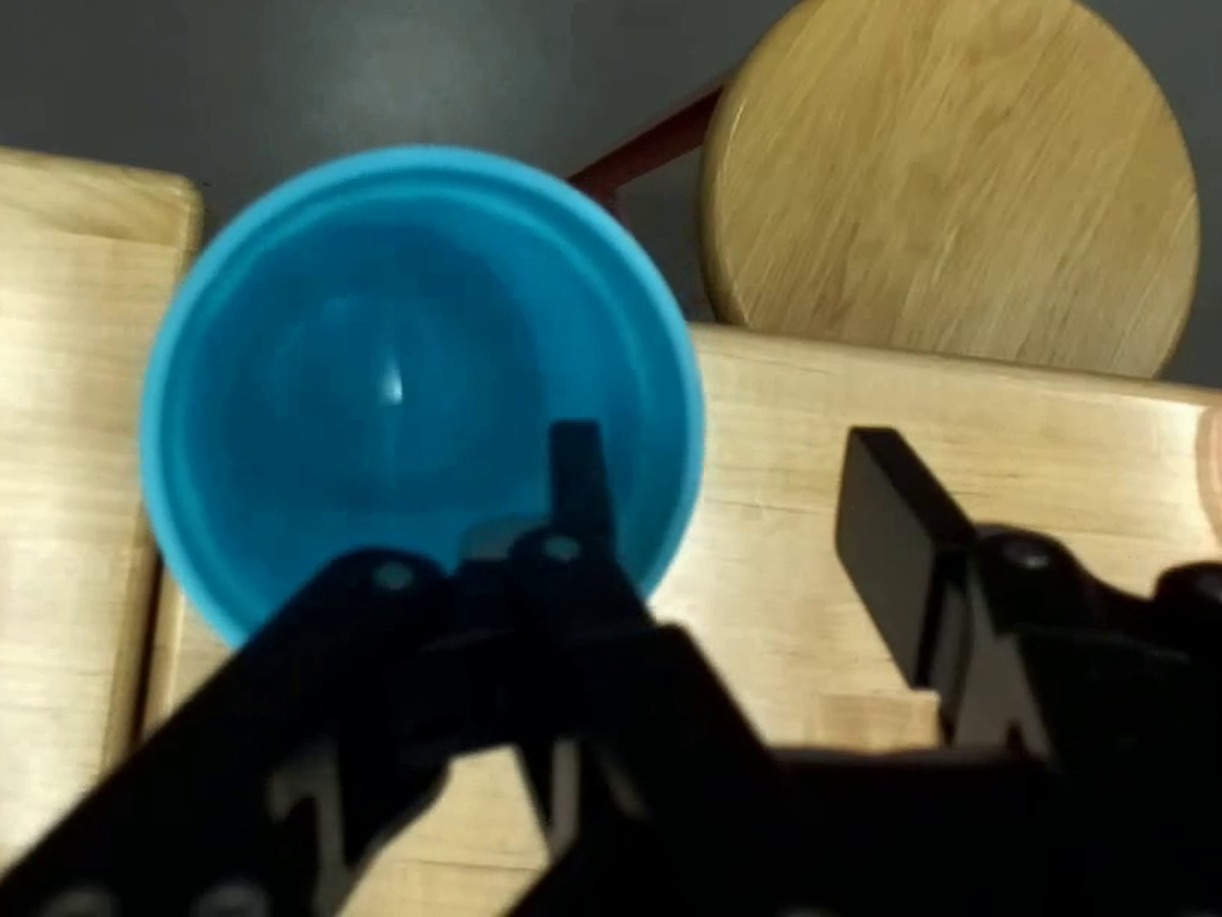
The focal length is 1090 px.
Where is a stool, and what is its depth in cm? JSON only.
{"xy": [950, 197], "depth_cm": 67.3}
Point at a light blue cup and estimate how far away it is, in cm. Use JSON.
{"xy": [414, 386], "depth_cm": 23.1}
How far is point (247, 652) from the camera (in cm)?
10.4
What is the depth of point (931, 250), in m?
0.669
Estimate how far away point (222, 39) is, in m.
1.298
